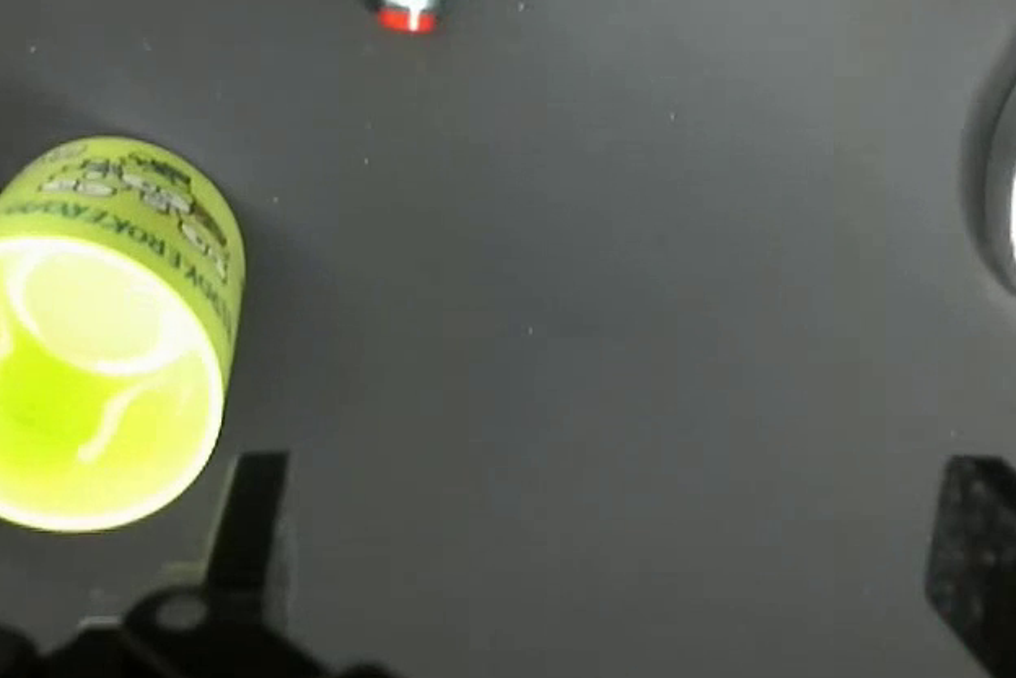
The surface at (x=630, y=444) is 0 mm above the tabletop.
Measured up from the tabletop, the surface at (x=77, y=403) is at 57 mm.
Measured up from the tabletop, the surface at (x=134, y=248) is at 72 mm.
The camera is 381 mm above the tabletop.
